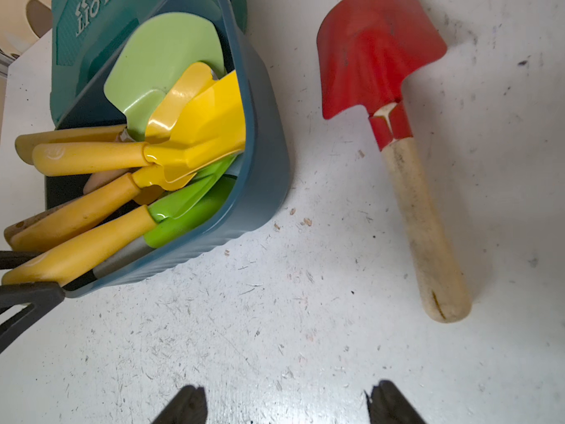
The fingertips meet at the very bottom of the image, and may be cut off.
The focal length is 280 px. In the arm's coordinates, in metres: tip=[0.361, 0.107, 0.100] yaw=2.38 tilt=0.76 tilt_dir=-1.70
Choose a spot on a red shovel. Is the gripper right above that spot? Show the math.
Red shovel: at (378, 40)
Where the gripper would land: (354, 346)
Offset right in the picture ≈ 0.026 m
Offset up in the picture ≈ 0.163 m
Picture right, in the arm's axes = (cos(yaw), sin(yaw)) = (cos(2.38), sin(2.38)) = (-0.724, 0.690)
Picture up, in the arm's axes = (-sin(yaw), cos(yaw)) = (-0.690, -0.724)
Move = offset right · picture right + offset up · picture up = 0.026 · (-0.724, 0.690) + 0.163 · (-0.690, -0.724) = (-0.131, -0.100) m
New position = tip + move = (0.361, 0.107) + (-0.131, -0.100) = (0.230, 0.007) m
Length of the move = √((-0.131)² + (-0.100)²) = 0.165 m
Lined up (within 0.02 m)? 0.165 ≥ 0.02, so no
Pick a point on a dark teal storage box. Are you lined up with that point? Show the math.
Dark teal storage box: at (259, 192)
Where the gripper would land: (354, 346)
Offset right in the picture ≈ -0.042 m
Offset up in the picture ≈ 0.087 m
Picture right, in the arm's axes = (cos(yaw), sin(yaw)) = (cos(2.38), sin(2.38)) = (-0.724, 0.690)
Picture up, in the arm's axes = (-sin(yaw), cos(yaw)) = (-0.690, -0.724)
Move = offset right · picture right + offset up · picture up = -0.042 · (-0.724, 0.690) + 0.087 · (-0.690, -0.724) = (-0.030, -0.092) m
New position = tip + move = (0.361, 0.107) + (-0.030, -0.092) = (0.331, 0.015) m
Length of the move = √((-0.030)² + (-0.092)²) = 0.097 m
Lined up (within 0.02 m)? 0.097 ≥ 0.02, so no
